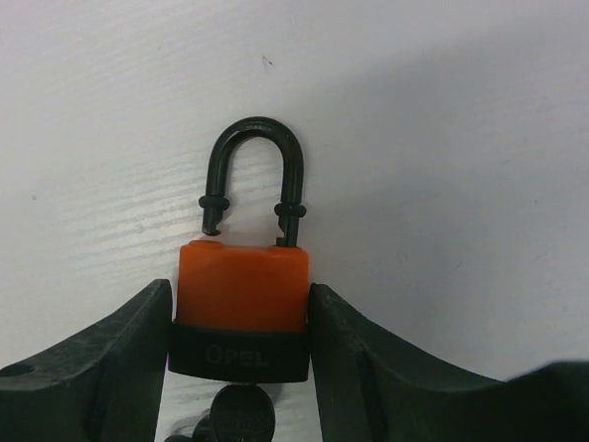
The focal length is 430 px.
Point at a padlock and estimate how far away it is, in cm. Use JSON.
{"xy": [237, 332], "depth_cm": 13.3}
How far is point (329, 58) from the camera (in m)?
0.138
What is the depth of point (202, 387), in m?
0.160
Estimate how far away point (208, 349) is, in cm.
13.2
